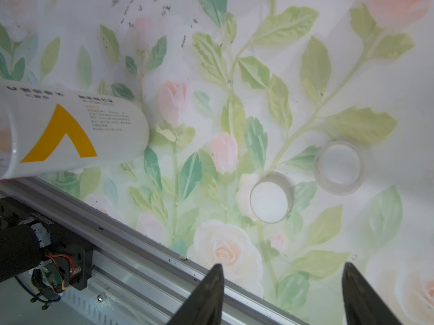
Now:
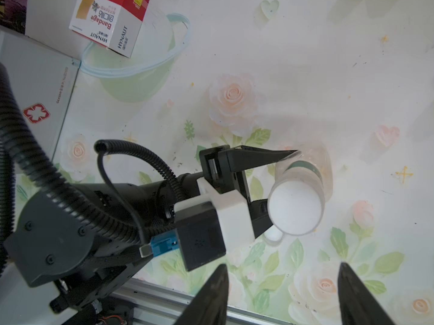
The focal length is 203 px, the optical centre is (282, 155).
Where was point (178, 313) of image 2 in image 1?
[155, 273]
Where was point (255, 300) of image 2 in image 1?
[281, 286]
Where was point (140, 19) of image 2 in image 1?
out of view
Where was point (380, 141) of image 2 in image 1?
out of view
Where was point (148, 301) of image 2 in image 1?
[113, 246]
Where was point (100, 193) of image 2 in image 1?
moved
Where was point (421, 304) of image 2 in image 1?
out of view
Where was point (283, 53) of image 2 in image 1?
out of view
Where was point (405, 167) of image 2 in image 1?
out of view
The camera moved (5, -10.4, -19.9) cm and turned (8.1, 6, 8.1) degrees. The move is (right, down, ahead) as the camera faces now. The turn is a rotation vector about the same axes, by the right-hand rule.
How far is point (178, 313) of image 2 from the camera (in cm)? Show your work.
In image 1: (155, 273)
Lens distortion: small, but non-square pixels can throw off triangulation
Depth ≈ 41.5 cm
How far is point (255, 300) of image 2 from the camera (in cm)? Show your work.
In image 1: (281, 286)
Lens distortion: small, but non-square pixels can throw off triangulation
Depth ≈ 38.3 cm
